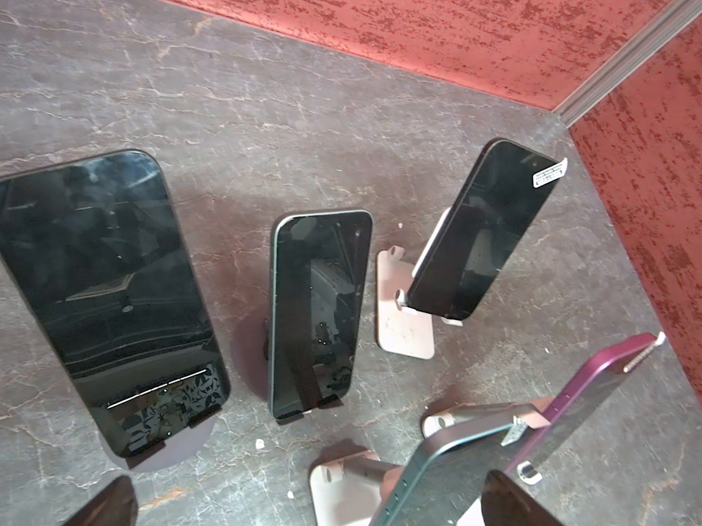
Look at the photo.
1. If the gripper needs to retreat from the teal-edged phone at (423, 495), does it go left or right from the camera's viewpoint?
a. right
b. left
b
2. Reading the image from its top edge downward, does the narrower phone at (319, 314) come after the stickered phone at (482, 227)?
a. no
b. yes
b
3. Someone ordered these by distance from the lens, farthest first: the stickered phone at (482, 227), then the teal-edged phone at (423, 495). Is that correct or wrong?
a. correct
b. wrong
a
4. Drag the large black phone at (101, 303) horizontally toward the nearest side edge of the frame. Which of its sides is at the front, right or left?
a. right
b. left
b
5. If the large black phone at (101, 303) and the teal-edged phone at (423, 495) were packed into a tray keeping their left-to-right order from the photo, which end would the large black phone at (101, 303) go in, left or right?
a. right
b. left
b
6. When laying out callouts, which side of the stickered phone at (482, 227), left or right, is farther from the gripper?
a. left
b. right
b
